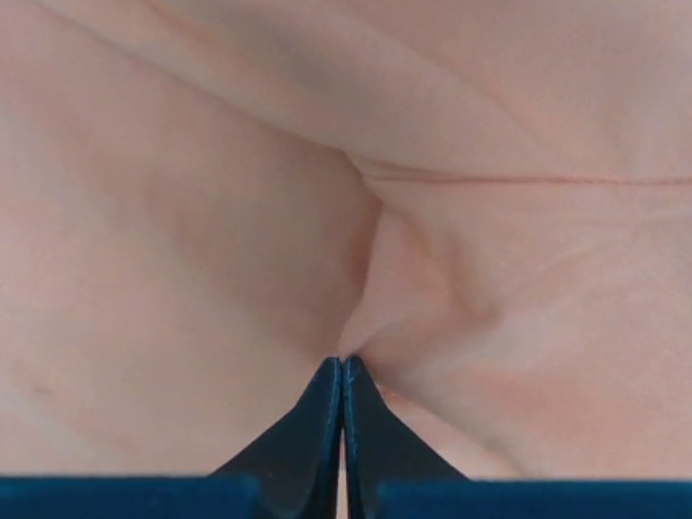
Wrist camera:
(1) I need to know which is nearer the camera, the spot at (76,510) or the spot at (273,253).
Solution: spot at (76,510)
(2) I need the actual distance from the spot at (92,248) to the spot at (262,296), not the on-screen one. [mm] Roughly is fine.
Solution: 45
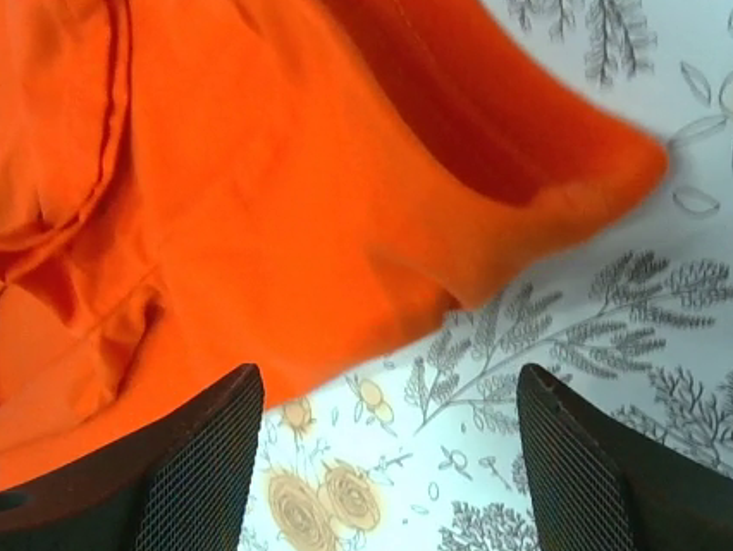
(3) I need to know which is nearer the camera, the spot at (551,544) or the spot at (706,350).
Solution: spot at (551,544)
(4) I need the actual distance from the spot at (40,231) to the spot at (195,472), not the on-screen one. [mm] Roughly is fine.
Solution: 213
